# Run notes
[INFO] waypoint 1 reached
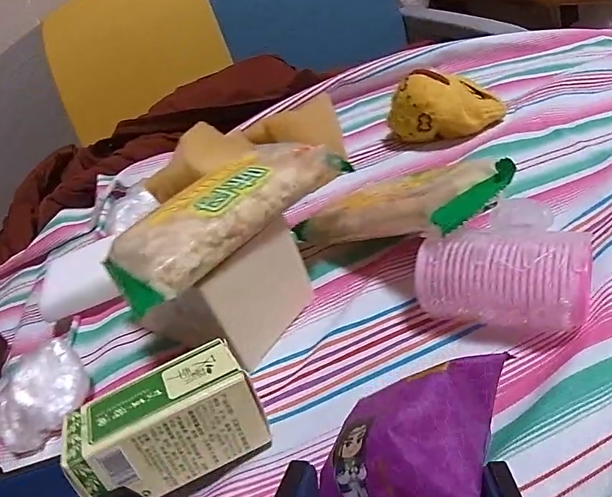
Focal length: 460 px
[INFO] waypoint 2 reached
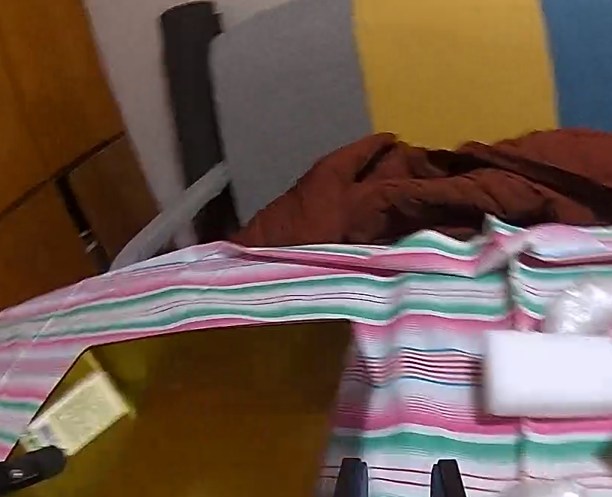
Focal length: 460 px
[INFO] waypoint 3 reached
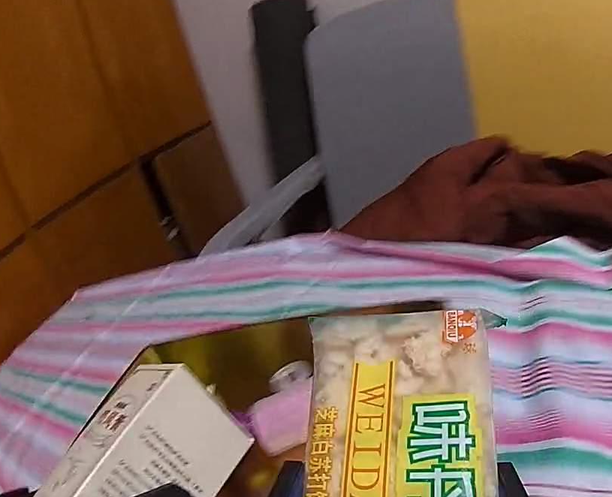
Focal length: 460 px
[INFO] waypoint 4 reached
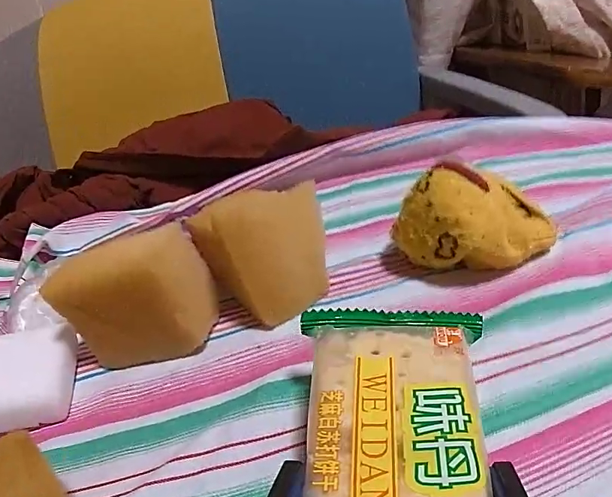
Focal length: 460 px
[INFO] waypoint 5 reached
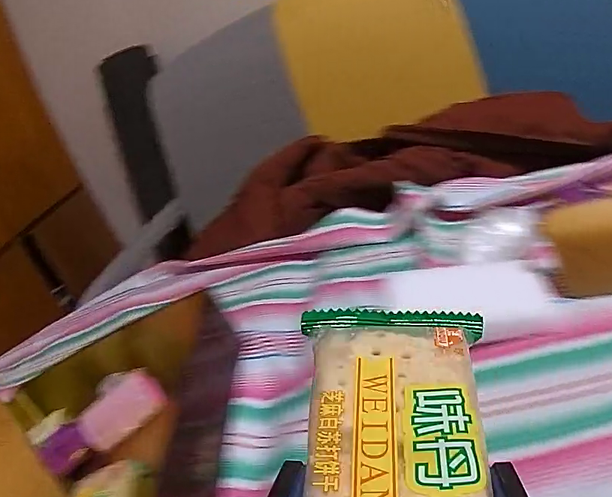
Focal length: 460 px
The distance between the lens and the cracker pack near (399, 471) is 95 millimeters.
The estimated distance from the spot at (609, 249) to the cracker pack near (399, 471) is 203 millimeters.
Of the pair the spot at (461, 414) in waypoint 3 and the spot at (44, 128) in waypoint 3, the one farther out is the spot at (44, 128) in waypoint 3.
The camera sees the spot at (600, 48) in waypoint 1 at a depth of 406 millimeters.
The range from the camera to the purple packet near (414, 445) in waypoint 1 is 97 millimeters.
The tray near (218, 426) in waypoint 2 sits 308 millimeters from the camera.
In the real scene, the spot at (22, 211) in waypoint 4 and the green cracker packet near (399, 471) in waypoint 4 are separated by 535 millimeters, point to point.
